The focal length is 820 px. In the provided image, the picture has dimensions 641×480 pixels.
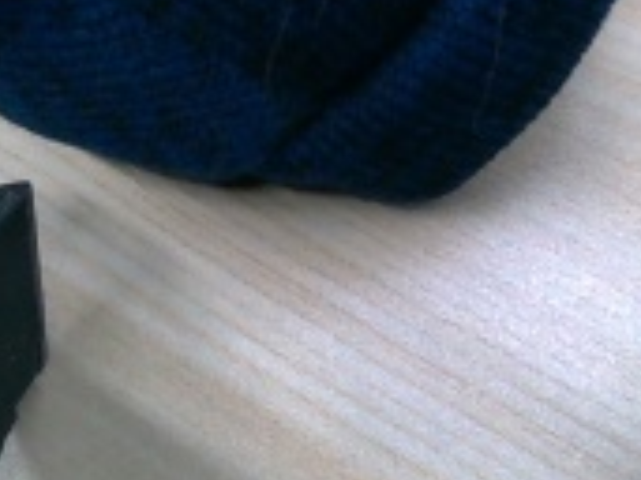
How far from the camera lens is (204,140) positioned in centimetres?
10.1

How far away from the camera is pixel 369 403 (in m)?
0.10

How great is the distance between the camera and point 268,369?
0.10 metres

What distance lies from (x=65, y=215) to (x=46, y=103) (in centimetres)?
1.6

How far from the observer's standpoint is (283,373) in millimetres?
103

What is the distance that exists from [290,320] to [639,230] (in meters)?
0.05

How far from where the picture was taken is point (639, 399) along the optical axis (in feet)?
0.33

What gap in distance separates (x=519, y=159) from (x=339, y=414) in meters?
0.04

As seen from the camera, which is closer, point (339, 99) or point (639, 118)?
point (339, 99)

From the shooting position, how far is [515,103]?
92 millimetres

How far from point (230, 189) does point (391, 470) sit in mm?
41

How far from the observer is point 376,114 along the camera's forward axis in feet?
0.30

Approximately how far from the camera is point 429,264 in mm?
107

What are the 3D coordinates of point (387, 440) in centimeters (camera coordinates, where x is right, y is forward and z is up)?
(0.8, 10.0, -2.4)

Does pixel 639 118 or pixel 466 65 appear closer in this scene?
pixel 466 65

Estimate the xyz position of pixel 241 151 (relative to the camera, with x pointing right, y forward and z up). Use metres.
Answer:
(-0.010, 0.101, 0.011)

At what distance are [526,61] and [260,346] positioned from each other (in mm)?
47

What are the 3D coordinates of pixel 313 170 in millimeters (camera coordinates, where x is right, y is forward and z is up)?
(-1, 101, 9)

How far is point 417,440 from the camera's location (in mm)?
100
